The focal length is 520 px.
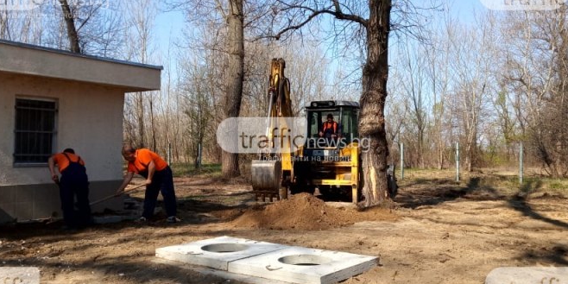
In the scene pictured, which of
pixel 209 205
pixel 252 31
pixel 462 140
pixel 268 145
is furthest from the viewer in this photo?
pixel 462 140

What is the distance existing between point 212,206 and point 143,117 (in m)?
25.3

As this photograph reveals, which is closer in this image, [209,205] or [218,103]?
[209,205]

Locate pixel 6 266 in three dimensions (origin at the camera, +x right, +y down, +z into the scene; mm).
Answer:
(-3471, 1555, 6552)

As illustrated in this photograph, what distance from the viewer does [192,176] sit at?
23384 millimetres

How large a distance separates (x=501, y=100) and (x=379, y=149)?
77.4ft

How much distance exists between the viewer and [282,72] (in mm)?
12027

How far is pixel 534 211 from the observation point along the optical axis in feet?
40.4

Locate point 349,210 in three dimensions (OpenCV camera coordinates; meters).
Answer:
(1.42, 1.49, 11.29)

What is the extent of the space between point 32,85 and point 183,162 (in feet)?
87.2

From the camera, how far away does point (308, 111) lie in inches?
556

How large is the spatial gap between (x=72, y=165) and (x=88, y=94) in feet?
6.73

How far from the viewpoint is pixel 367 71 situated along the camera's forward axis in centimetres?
1207

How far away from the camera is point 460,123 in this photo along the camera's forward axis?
32.0 metres

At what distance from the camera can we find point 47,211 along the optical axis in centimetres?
1017

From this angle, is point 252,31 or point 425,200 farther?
point 252,31

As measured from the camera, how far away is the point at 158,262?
6.57 meters

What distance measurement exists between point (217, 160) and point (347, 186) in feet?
65.9

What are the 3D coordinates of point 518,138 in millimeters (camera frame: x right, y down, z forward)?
(13194, -196, 28917)

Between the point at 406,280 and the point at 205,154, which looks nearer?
the point at 406,280

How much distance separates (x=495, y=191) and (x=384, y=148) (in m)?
7.71

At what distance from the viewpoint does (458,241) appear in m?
8.10

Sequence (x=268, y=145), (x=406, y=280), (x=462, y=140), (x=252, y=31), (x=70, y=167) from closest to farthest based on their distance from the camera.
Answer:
1. (x=406, y=280)
2. (x=70, y=167)
3. (x=268, y=145)
4. (x=252, y=31)
5. (x=462, y=140)
